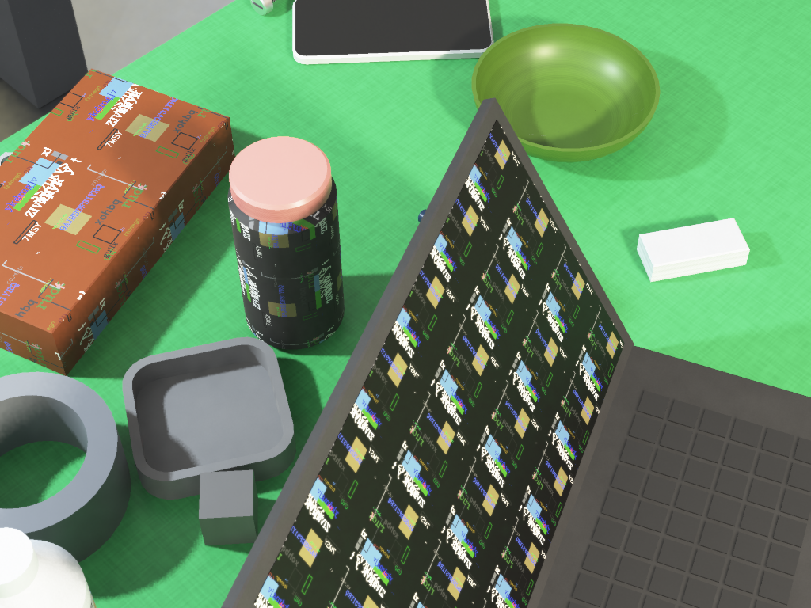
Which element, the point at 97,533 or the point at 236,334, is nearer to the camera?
the point at 97,533

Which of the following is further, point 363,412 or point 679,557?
point 679,557

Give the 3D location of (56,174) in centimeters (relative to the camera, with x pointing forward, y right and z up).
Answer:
(94.3, -23.1, 8.6)

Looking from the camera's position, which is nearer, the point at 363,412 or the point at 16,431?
the point at 363,412

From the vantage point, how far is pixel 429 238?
0.721 meters

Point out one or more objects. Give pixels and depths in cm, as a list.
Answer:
- bowl (569,89): 105.1 cm
- jar (287,241): 82.0 cm

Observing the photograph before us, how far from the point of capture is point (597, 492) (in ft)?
2.709

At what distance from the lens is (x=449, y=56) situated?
42.33 inches

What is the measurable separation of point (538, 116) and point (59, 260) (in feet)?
1.180

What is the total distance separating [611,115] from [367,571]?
1.588 feet

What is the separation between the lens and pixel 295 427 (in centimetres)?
87.0

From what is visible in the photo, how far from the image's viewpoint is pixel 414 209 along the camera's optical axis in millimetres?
983

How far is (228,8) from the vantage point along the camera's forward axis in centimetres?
111.8

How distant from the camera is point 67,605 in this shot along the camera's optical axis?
68.5 centimetres

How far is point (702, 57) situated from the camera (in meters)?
1.078

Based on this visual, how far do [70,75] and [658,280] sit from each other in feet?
5.308

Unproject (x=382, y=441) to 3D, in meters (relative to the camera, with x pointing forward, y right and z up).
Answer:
(0.677, -0.011, -0.065)

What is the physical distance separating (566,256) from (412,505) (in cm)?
20.8
